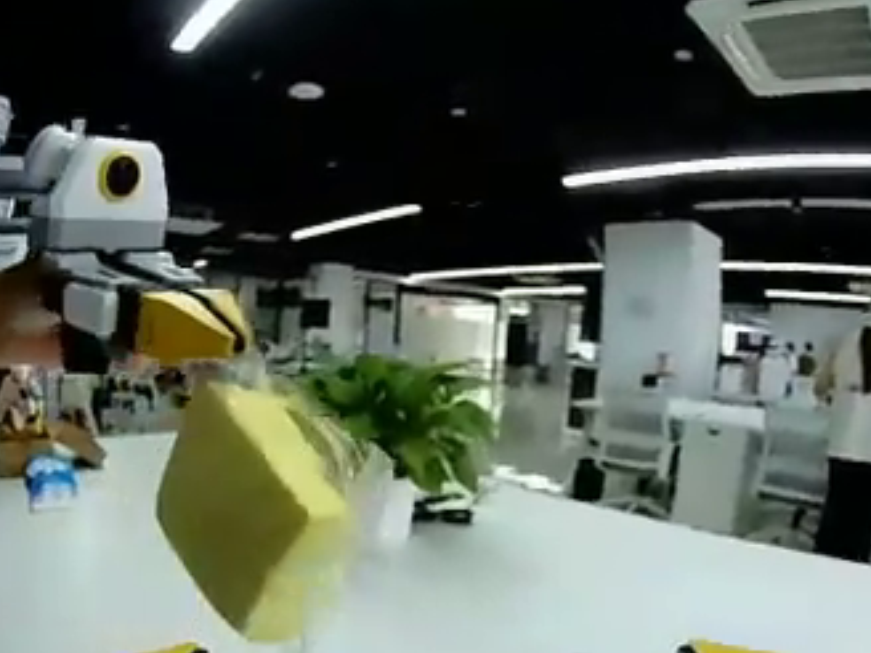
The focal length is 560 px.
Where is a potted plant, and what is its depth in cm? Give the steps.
Pixel: (410, 410)
Edges: (379, 356), (448, 488)
Size in pixels = √((448 − 379)² + (488 − 356)²) = 149 px
True size ≈ 22.8 cm
Distance from the camera = focal length × true size ÷ size in pixels = 560 × 22.8 ÷ 149 = 85.7 cm
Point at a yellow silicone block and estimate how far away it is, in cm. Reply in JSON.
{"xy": [256, 521], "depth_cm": 19.1}
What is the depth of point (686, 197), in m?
4.844
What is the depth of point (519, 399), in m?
5.764
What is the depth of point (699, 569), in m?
0.825
